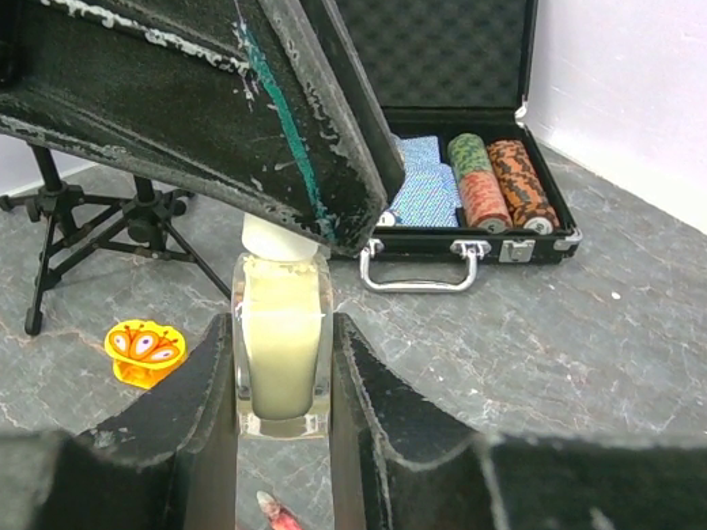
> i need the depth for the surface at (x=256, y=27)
9.4 cm
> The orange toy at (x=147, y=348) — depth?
42.8 cm
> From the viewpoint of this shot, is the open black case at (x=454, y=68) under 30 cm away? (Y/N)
N
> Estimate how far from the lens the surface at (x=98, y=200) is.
54.1 cm
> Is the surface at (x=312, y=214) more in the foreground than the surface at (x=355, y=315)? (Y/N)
Y
